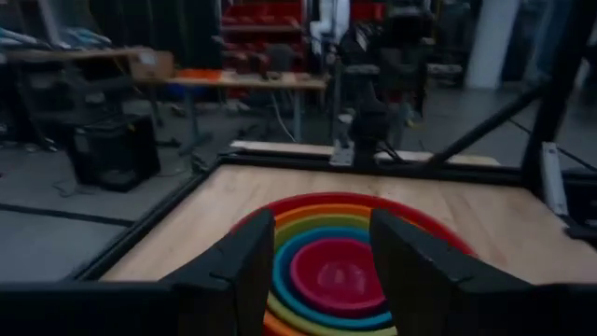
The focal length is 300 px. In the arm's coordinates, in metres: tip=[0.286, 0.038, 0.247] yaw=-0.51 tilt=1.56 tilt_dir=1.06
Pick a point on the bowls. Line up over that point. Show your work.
Bowls: pixel (326, 266)
Spot straight below the gripper: below the image
Gap right in the image ≈ 0.023 m
Gap up in the image ≈ 0.211 m
Image right, in the arm's axes = (cos(yaw), sin(yaw)) = (cos(-0.51), sin(-0.51)) = (0.873, -0.488)
Image up, in the arm's axes = (-sin(yaw), cos(yaw)) = (0.488, 0.873)
Move = gap right * image right + gap up * image up = 0.023 * (0.873, -0.488) + 0.211 * (0.488, 0.873) = (0.123, 0.173) m
New position = tip + move = (0.286, 0.038) + (0.123, 0.173) = (0.409, 0.211) m
Distance to move = sqrt(0.123^2 + 0.173^2) = 0.212 m
Lined up already (within 0.02 m)? 0.212 >= 0.02, so no
